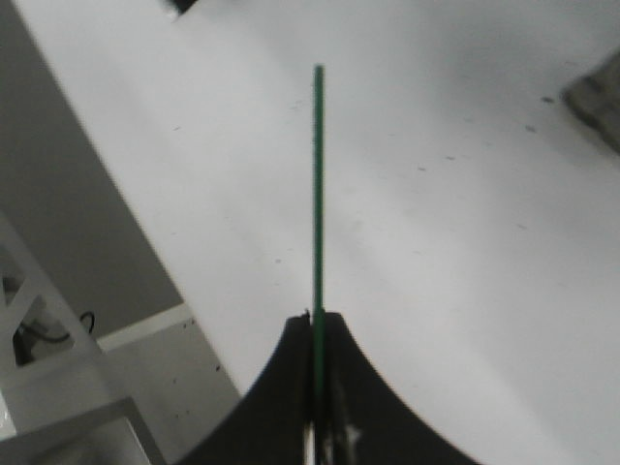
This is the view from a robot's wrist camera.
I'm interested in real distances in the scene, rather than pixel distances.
Query: Determine the distance from point (500, 395) to point (272, 91).
Result: About 7.9 inches
Query: So how far away from us is point (604, 405) in this picture?
Result: About 7.7 inches
Query: Between point (198, 29) and point (329, 213), what's closest to the camera?
Result: Point (329, 213)
Query: Estimate depth: point (284, 400).
Result: About 3.0 inches
